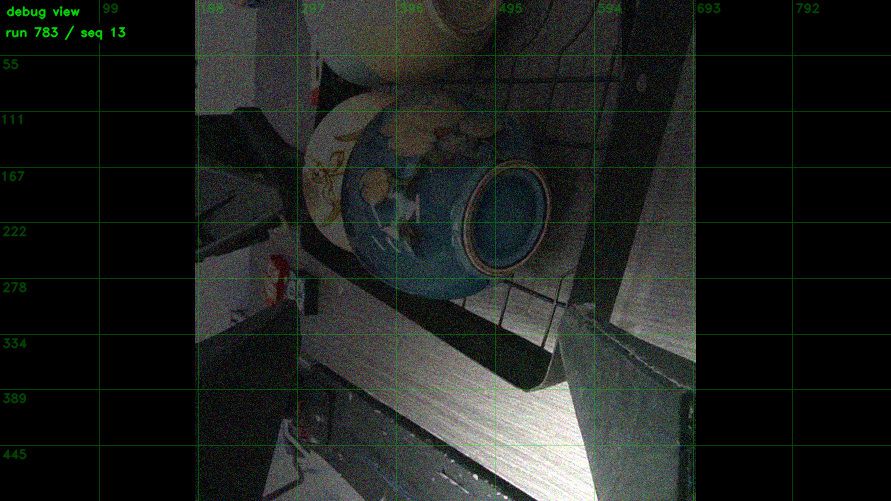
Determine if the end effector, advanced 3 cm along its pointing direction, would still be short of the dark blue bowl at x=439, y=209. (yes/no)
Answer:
Yes.
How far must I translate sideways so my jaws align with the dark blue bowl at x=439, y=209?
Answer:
0.4 cm right.
